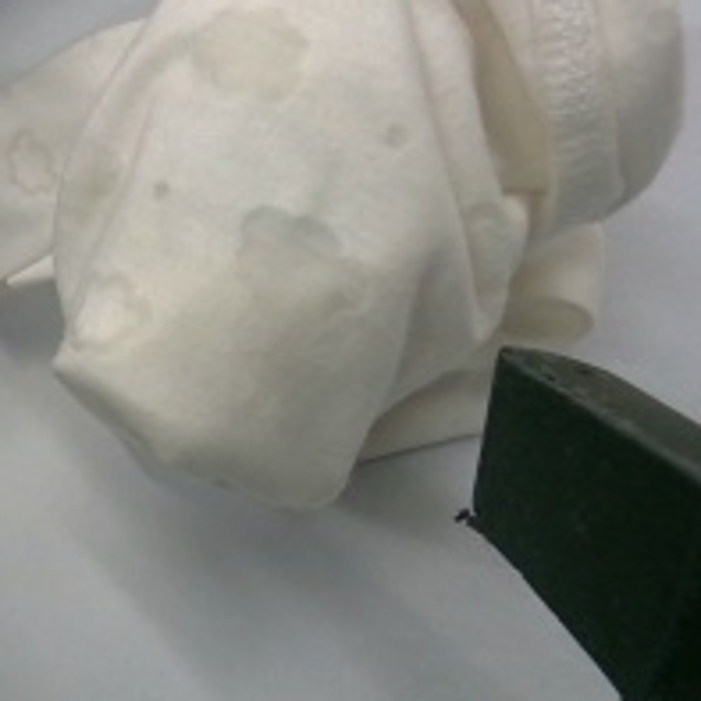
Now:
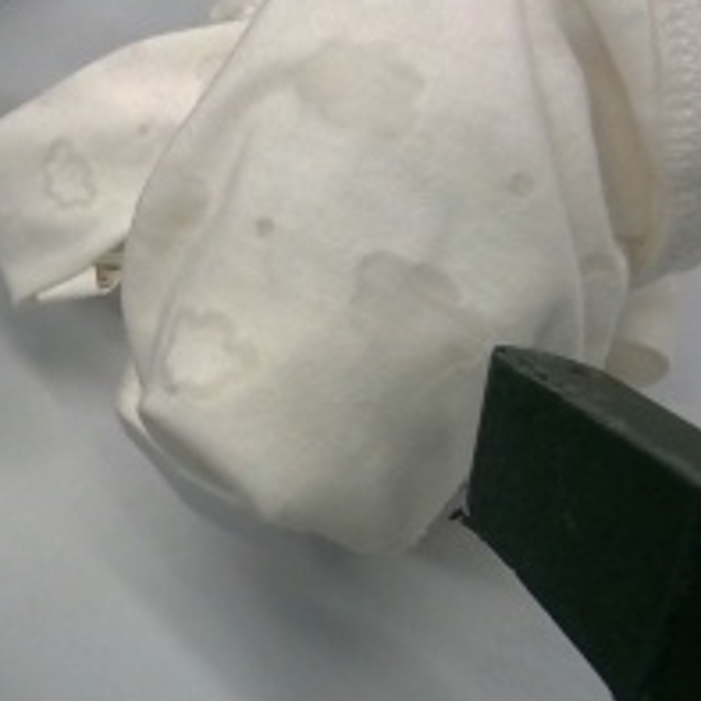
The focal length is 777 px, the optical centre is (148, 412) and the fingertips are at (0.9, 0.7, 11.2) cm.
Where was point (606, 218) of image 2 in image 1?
[491, 168]
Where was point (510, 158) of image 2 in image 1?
[386, 111]
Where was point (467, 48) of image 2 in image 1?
[348, 8]
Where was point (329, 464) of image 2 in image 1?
[223, 412]
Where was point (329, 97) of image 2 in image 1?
[220, 64]
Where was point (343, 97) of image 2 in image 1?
[232, 63]
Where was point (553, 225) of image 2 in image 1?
[429, 174]
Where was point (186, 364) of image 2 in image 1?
[91, 322]
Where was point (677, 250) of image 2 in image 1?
[570, 199]
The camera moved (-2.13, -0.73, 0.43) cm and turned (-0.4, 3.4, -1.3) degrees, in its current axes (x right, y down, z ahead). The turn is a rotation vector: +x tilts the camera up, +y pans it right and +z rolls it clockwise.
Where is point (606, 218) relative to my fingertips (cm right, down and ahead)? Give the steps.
Same point in image 1: (491, 168)
Lens distortion: small
Without the rotation = (491, 168) rotated by (0.4, -3.4, 1.3) degrees = (443, 175)
Shift in x = 443 - 606 = -163 px
Pixels from centre = 443 - 148 = 295 px
Depth = (focal length × move right - pixels from centre × move ahead) / shift = (777 × (-2.13) - 295 × 0.43) / (-163) = (-1655.01 - 126.85) / (-163) = -1781.86 / (-163) = 10.9 cm
Right of the camera = (x - centre x) × depth / focal length = (606 - 148) × 10.9 / 777 = 6.4 cm
Down from the camera = (y - centre y) × depth / focal length = (218 - 412) × 10.9 / 777 = -2.7 cm
From the fingertips = (right, down, depth) - fingertips = (6.4, -2.7, 10.9) - (0.9, 0.7, 11.2) = (5.5, -3.4, -0.3) cm
Would closing now pinch that exact spot? no
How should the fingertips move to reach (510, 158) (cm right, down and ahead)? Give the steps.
Same point in image 1: (386, 111)
Lens distortion: small
Without the rotation = (386, 111) rotated by (0.4, -3.4, 1.3) degrees = (344, 115)
Shift in x = 344 - 510 = -166 px
Pixels from centre = 344 - 148 = 196 px
Depth = (focal length × move right - pixels from centre × move ahead) / shift = (777 × (-2.13) - 196 × 0.43) / (-166) = (-1655.01 - 84.28) / (-166) = -1739.29 / (-166) = 10.5 cm
Right of the camera = (x - centre x) × depth / focal length = (510 - 148) × 10.5 / 777 = 4.9 cm
Down from the camera = (y - centre y) × depth / focal length = (158 - 412) × 10.5 / 777 = -3.4 cm
From the fingertips = (right, down, depth) - fingertips = (4.9, -3.4, 10.5) - (0.9, 0.7, 11.2) = (4.0, -4.1, -0.7) cm
Would closing now pinch that exact spot? no
